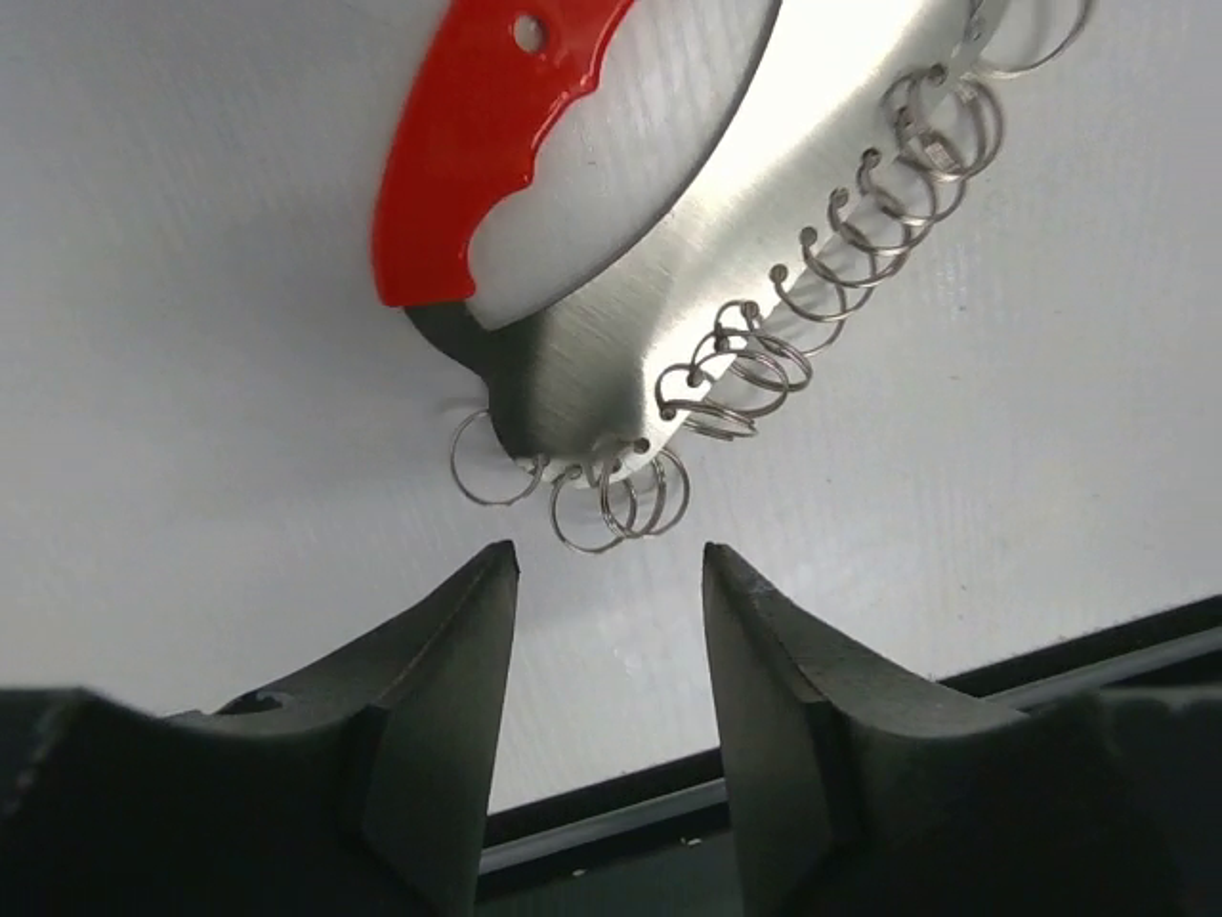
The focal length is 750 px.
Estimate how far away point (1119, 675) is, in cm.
24.6
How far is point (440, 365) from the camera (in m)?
0.17
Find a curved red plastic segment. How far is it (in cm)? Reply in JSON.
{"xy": [485, 100], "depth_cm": 14.3}
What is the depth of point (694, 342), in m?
0.17
